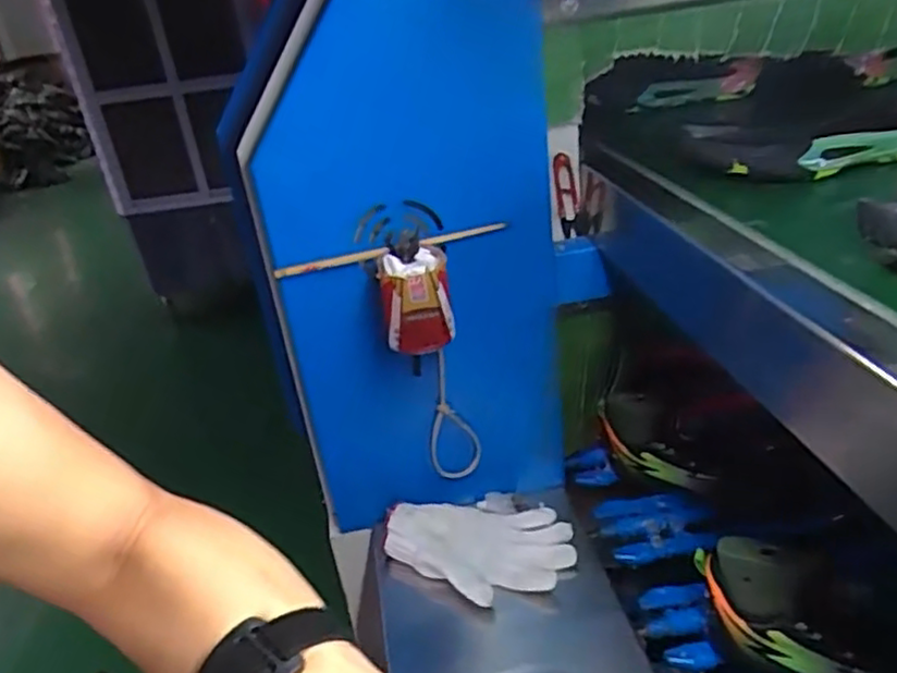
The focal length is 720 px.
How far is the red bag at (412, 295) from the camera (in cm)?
69.8
